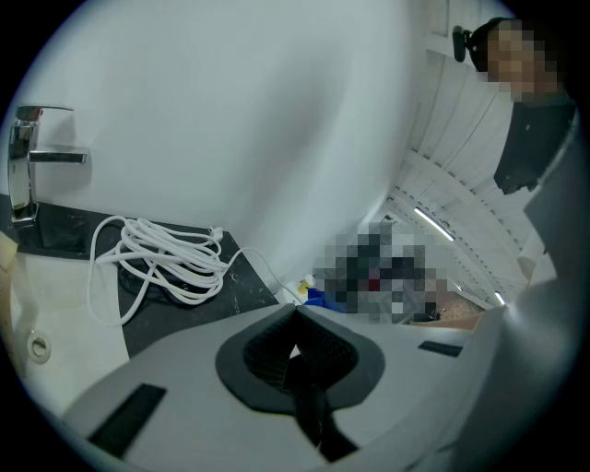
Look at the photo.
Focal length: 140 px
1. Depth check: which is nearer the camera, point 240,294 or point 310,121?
point 240,294
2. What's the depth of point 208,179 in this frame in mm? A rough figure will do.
457
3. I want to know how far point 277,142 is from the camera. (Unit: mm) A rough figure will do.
554
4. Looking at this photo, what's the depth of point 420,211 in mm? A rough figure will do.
3585
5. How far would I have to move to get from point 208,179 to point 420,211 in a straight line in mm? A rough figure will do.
5386
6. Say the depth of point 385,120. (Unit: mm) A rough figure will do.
1037
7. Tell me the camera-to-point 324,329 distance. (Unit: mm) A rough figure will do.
73
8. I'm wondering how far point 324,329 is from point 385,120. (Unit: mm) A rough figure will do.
1827
